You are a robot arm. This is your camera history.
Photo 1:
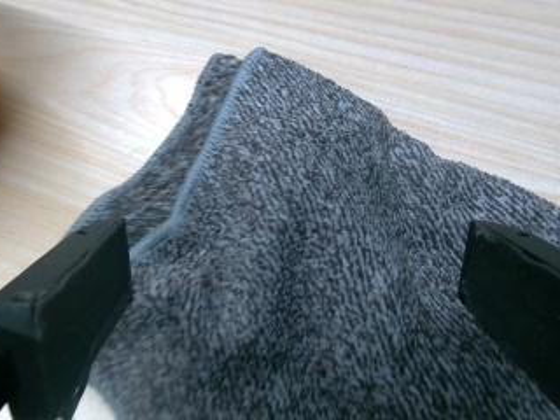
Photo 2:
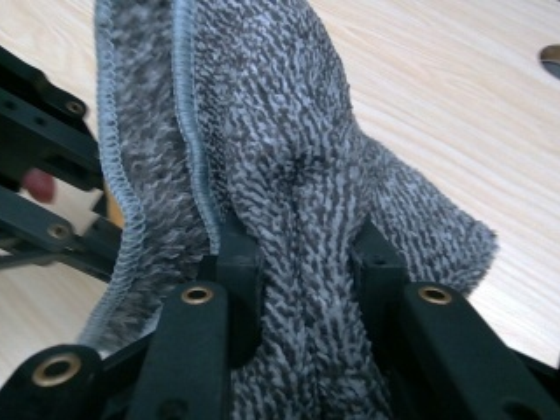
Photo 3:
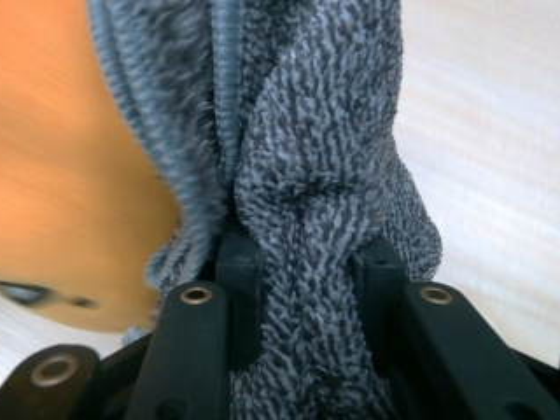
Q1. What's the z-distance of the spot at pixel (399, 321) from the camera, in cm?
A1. 7.1

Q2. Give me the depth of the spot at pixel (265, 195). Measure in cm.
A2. 7.7

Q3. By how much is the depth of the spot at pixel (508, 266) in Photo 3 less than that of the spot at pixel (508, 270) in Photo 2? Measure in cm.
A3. 6.2

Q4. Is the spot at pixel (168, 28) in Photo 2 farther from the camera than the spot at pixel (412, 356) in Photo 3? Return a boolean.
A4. True

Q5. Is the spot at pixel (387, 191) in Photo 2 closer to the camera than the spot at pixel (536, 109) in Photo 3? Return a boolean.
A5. True

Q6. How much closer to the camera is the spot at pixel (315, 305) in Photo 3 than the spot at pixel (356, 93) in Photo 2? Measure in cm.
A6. 22.9

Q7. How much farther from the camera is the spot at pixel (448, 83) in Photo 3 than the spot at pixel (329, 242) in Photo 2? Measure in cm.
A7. 12.9

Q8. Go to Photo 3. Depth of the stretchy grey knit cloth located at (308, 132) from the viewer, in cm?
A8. 7.4

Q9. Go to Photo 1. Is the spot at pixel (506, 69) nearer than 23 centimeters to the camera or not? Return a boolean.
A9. True

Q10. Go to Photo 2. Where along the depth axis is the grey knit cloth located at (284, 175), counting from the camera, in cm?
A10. 8.5

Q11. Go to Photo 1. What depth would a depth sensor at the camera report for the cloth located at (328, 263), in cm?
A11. 10.9

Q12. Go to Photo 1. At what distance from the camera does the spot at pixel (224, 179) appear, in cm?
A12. 13.1

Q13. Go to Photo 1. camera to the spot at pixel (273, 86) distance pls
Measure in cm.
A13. 13.9

